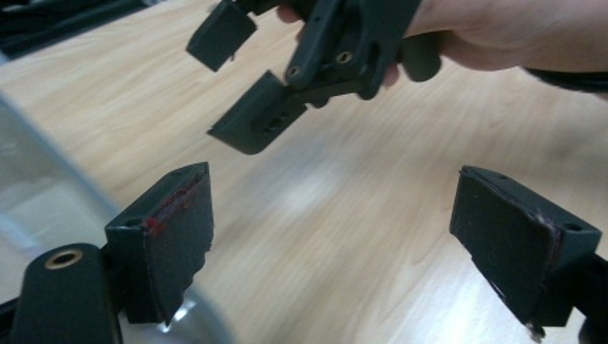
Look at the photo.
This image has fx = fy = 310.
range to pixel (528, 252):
3 in
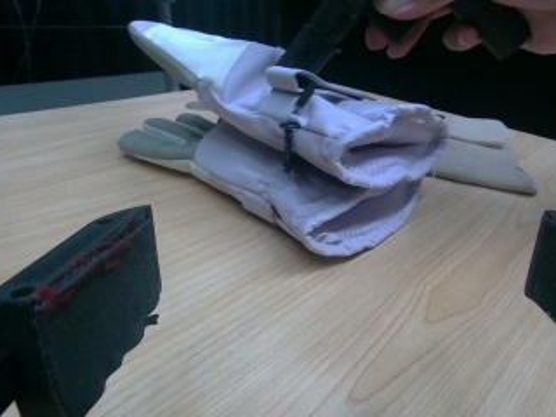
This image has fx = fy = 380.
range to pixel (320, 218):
8 in
